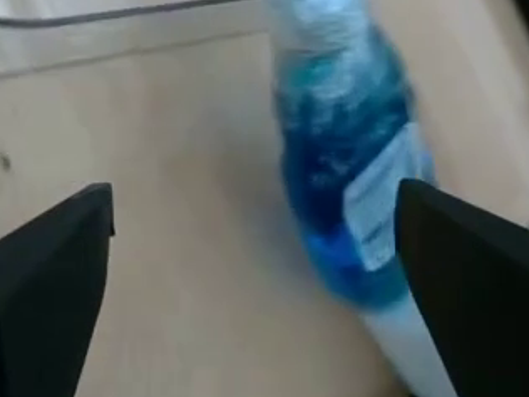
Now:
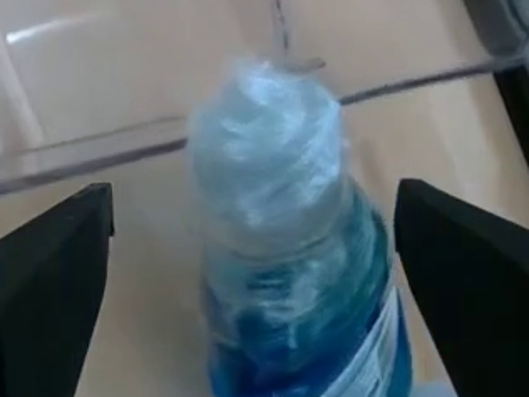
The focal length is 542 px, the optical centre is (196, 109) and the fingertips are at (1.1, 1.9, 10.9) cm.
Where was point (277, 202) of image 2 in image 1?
[318, 6]
